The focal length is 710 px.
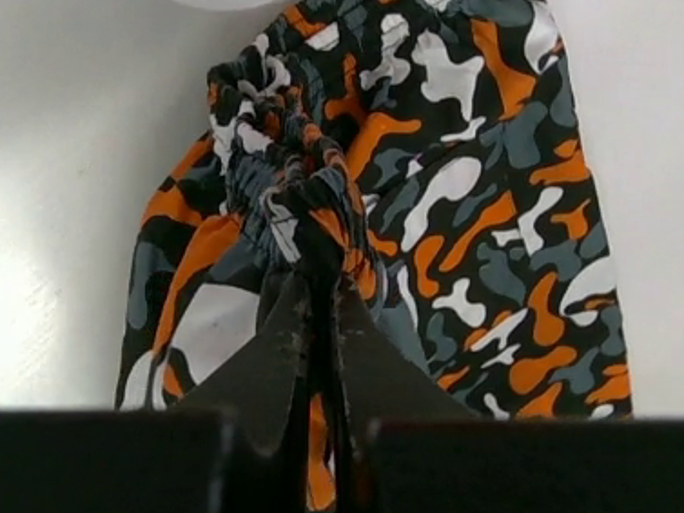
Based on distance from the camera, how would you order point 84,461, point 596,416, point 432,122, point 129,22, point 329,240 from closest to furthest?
point 84,461 → point 329,240 → point 129,22 → point 432,122 → point 596,416

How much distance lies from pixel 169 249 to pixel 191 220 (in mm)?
14

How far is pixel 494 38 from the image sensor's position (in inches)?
14.29

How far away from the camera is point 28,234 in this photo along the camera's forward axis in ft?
0.942

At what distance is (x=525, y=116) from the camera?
0.389 meters

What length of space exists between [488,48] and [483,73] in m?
0.014

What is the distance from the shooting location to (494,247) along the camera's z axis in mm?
428

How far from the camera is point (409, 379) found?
0.086 meters

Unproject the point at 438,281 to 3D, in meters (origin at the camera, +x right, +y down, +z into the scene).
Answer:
(0.056, 0.015, 0.416)

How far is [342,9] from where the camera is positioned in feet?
1.089

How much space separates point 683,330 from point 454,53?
0.351 m

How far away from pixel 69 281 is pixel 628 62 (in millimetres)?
352

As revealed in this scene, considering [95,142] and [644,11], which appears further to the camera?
[644,11]

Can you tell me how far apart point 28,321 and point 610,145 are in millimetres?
361

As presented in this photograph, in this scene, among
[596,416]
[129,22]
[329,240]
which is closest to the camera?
[329,240]

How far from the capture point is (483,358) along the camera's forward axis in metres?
0.459

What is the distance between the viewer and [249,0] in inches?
7.25

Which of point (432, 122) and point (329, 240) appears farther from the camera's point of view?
point (432, 122)

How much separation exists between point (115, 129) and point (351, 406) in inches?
9.62

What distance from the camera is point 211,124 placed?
312mm

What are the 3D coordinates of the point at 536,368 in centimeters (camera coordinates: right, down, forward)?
(13.3, 7.8, 48.7)

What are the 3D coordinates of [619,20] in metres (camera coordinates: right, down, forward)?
(0.168, -0.143, 0.410)

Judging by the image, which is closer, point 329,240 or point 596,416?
point 329,240
